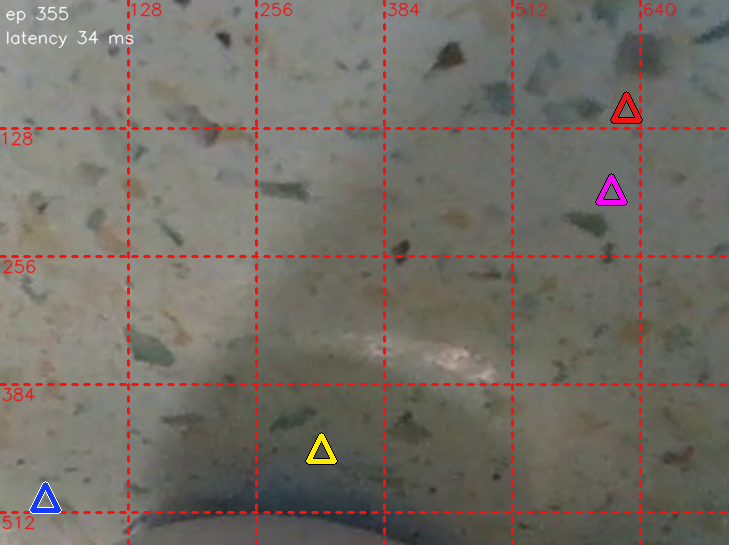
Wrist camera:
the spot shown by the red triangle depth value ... 0.067 m
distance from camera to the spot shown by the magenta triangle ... 0.069 m
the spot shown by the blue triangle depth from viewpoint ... 0.086 m
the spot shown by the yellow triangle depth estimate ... 0.082 m
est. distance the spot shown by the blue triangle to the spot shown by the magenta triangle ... 0.054 m
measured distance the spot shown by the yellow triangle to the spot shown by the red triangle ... 0.035 m
